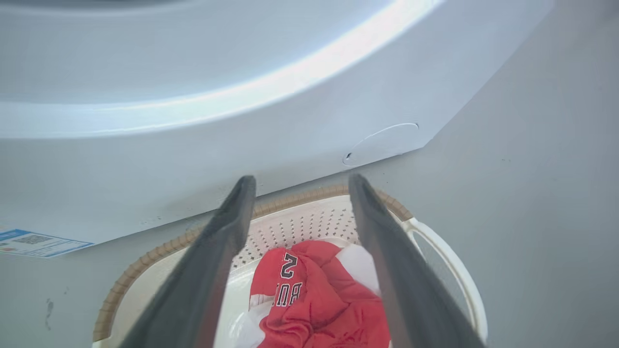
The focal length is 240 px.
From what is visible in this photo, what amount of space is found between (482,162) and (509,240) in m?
0.143

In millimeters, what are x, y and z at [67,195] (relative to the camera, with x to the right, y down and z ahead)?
(-221, 25, 212)

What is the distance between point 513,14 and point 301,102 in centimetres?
18.4

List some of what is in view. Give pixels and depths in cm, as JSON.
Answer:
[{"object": "basket", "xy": [290, 198], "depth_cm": 23.7}]

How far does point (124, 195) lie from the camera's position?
0.244 metres

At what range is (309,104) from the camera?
20.4cm

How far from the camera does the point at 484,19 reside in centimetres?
17.7

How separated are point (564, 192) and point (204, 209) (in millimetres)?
625

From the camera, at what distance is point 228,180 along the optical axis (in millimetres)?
290

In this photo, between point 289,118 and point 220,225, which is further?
point 289,118

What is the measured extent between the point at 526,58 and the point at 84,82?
831 millimetres

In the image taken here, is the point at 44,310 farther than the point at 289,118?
Yes

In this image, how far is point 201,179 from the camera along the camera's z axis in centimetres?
26.4

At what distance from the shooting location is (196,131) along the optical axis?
0.189 metres

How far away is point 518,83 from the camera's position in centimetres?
53.0

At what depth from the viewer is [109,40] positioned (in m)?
0.130

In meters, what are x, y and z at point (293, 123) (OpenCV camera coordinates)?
(-0.014, -0.042, 0.222)

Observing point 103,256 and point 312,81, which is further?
point 103,256
